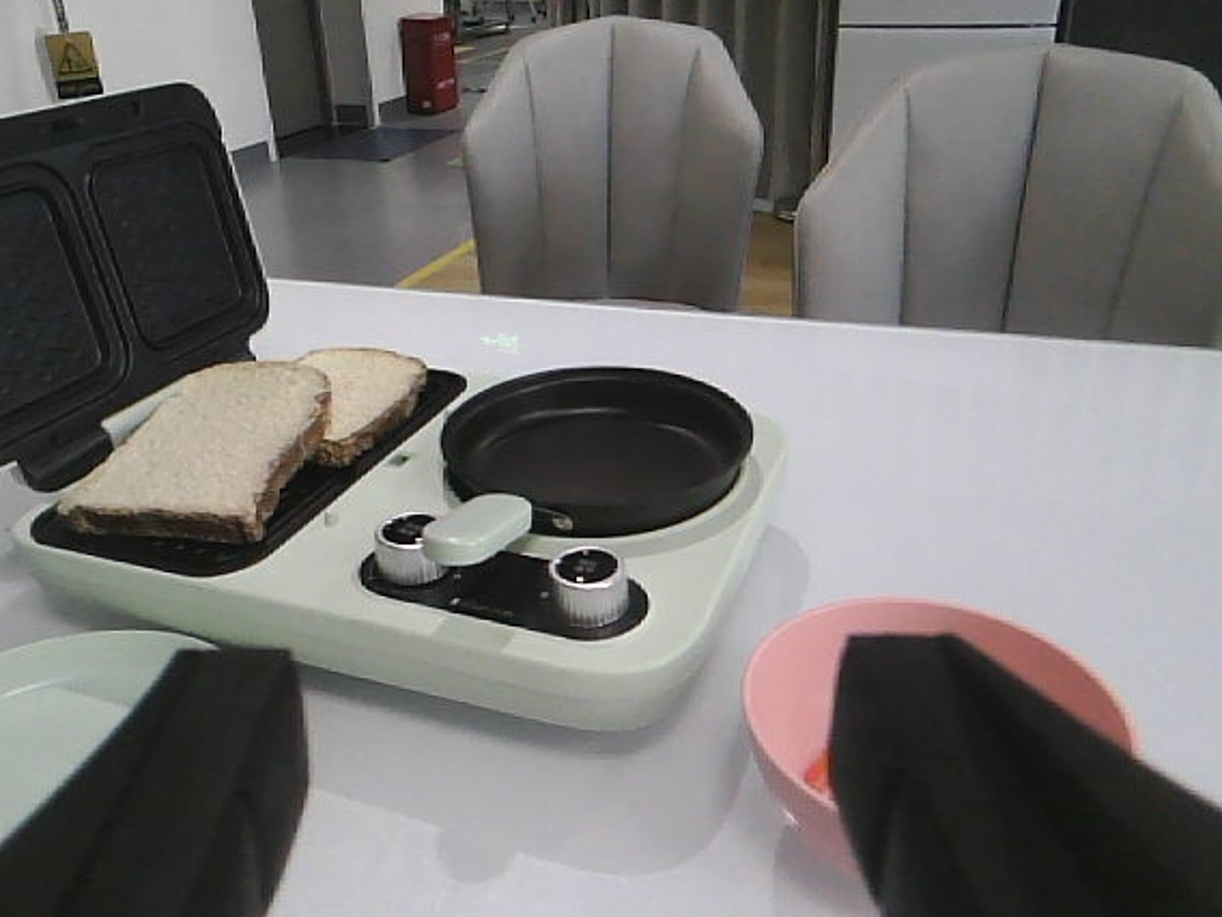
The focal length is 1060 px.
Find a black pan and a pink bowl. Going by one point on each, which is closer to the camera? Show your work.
Black pan: pixel (614, 453), depth ≈ 57.9 cm
Pink bowl: pixel (790, 679), depth ≈ 42.0 cm
Compare the depths: 42.0 < 57.9
Closer to the camera: pink bowl
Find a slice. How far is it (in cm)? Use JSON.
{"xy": [201, 474], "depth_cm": 52.9}
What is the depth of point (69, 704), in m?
0.49
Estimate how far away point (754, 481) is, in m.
0.53
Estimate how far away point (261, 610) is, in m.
0.47
